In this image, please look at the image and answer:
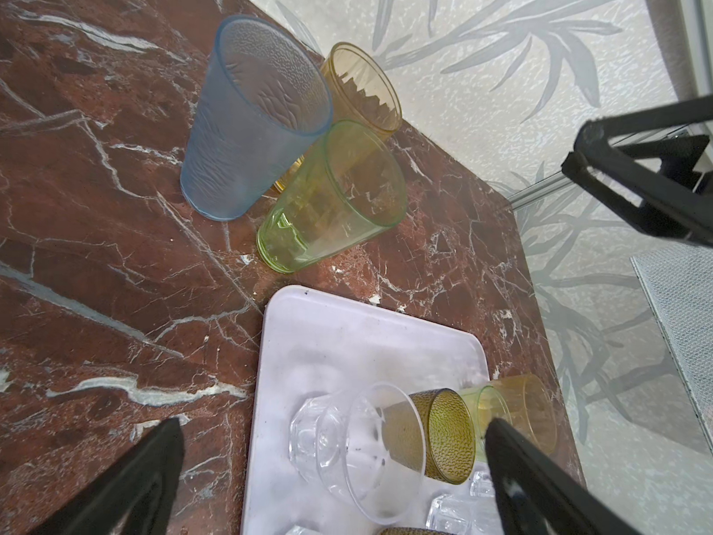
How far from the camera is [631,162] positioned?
16.6cm

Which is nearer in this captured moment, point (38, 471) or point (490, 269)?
point (38, 471)

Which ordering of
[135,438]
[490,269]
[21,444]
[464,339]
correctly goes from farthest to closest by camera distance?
[490,269], [464,339], [135,438], [21,444]

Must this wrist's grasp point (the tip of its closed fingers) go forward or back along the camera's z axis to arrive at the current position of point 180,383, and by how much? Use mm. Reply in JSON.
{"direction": "forward", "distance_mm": 125}

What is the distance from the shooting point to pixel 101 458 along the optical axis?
0.179m

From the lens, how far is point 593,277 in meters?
0.754

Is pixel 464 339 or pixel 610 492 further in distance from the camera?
pixel 610 492

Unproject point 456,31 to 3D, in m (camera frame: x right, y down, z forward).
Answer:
(0.164, -0.366, 0.508)

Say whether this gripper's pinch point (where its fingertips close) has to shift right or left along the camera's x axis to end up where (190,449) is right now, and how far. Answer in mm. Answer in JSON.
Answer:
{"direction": "left", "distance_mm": 115}

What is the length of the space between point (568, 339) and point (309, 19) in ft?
2.756

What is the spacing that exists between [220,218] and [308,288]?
106mm

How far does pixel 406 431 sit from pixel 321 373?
0.092 meters

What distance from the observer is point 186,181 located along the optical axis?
24.8cm

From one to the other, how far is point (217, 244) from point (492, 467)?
0.847ft

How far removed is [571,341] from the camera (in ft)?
2.474

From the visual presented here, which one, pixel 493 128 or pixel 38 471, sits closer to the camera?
pixel 38 471

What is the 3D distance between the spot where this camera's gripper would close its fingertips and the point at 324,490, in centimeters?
22.2

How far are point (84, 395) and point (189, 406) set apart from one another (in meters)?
0.066

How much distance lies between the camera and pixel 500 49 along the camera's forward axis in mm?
543

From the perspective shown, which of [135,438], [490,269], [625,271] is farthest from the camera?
[625,271]

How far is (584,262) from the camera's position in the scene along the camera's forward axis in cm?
77.1

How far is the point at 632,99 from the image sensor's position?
25.91 inches

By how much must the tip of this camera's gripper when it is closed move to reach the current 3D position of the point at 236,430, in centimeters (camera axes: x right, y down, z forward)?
(-9.1, 7.3, 14.1)

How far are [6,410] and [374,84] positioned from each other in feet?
1.146

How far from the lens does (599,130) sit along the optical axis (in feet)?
0.565

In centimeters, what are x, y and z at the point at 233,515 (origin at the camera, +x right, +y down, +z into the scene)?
(-9.2, 17.3, 21.8)

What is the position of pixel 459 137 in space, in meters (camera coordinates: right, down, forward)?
(0.234, -0.278, 0.706)
